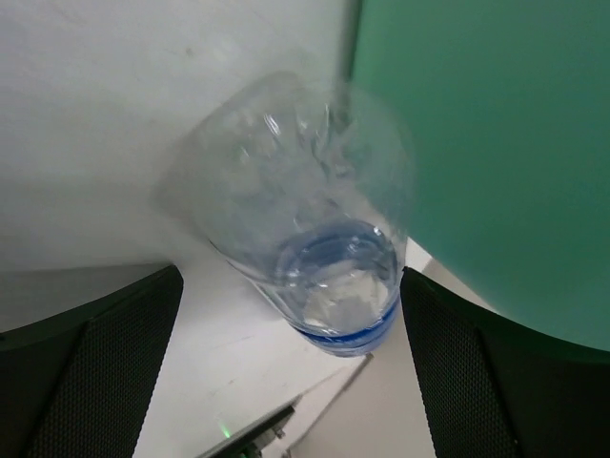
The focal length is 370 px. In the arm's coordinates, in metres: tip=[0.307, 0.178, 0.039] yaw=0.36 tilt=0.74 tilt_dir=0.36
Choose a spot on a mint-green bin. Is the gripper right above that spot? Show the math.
Mint-green bin: at (498, 85)
Going straight down, the gripper lands at: (263, 250)
Error right in the image ≈ 0.047 m
Error up in the image ≈ 0.076 m
Image right, in the arm's axes = (cos(yaw), sin(yaw)) = (cos(0.36), sin(0.36)) = (0.936, 0.352)
Image up, in the arm's axes = (-sin(yaw), cos(yaw)) = (-0.352, 0.936)
Move = error right × image right + error up × image up = 0.047 × (0.936, 0.352) + 0.076 × (-0.352, 0.936) = (0.017, 0.088) m
Goal = tip + move = (0.307, 0.178) + (0.017, 0.088) = (0.324, 0.266) m
Distance to move = √(0.017² + 0.088²) = 0.090 m
Lined up (within 0.02 m)? 0.090 ≥ 0.02, so no
